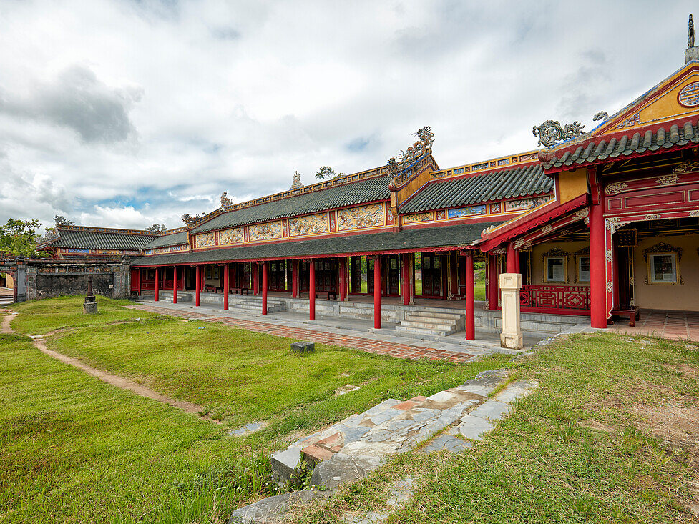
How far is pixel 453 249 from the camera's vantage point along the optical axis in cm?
1049

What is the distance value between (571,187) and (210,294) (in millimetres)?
22190

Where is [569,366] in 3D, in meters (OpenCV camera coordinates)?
(3.43, 1.64, 5.47)

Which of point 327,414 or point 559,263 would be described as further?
point 559,263

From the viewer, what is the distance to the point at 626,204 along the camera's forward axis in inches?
333

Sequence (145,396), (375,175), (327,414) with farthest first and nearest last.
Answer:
(375,175)
(145,396)
(327,414)

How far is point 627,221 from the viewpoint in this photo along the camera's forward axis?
27.6ft

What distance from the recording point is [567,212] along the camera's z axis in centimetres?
878

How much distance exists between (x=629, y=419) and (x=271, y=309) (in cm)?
1638

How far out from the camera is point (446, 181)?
663 inches

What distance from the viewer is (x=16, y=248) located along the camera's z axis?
135ft

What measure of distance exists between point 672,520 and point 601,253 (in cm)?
789

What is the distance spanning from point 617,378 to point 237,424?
546 centimetres

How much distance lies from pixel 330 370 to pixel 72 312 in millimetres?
18304

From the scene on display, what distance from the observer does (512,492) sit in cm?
244

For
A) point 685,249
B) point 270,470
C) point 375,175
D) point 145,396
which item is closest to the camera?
point 270,470

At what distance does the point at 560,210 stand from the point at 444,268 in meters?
7.98

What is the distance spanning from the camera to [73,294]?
88.2ft

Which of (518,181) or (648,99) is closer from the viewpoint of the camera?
(648,99)

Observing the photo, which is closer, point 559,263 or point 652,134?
point 652,134

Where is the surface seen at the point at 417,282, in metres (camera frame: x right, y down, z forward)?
(5.71, 1.76, 29.10)

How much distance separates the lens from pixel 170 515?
9.41ft

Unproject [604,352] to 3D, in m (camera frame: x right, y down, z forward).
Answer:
(4.50, 1.60, 6.21)
